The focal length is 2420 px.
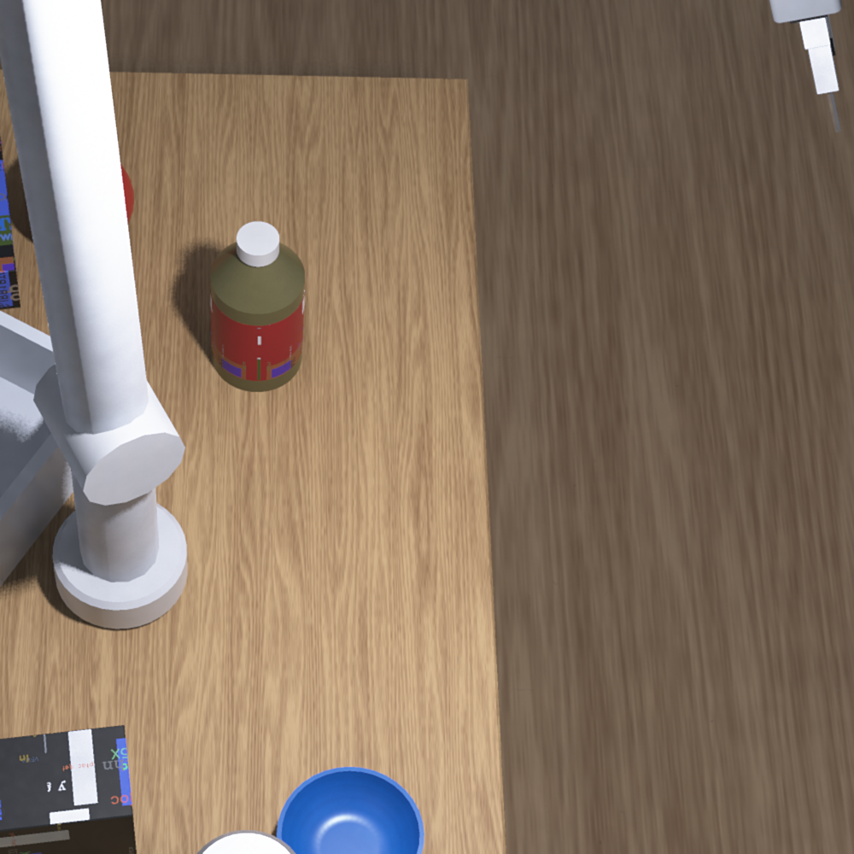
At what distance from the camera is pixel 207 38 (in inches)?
109.20

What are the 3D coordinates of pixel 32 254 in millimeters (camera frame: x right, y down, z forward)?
(-302, -132, 1850)

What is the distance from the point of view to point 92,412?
148.0cm

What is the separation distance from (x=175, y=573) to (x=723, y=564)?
2.962ft

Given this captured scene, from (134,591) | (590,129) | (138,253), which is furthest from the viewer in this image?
(590,129)

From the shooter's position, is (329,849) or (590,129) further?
(590,129)

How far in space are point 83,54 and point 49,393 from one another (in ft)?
1.193

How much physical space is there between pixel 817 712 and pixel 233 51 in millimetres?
1015

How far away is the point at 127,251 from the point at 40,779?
13.90 inches

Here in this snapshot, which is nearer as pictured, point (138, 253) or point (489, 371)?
point (138, 253)

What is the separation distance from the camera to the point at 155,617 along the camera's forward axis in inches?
66.09

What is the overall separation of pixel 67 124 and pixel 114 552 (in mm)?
451

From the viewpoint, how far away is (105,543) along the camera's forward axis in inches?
63.64

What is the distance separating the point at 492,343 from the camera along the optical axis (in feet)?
8.419

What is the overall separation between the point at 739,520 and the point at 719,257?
33.5cm

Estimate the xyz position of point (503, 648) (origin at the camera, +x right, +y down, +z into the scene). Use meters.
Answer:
(0.075, 0.217, 2.368)

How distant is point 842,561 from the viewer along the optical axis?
244.7cm

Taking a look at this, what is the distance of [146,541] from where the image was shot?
1.634m

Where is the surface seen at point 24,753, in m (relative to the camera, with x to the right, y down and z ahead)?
(-0.253, 0.205, 1.519)

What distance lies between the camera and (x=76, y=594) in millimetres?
1656

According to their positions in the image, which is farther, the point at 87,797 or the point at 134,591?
the point at 134,591

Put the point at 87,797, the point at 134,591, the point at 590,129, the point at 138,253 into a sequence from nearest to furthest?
the point at 87,797
the point at 134,591
the point at 138,253
the point at 590,129

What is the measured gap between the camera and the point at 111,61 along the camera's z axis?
2746mm
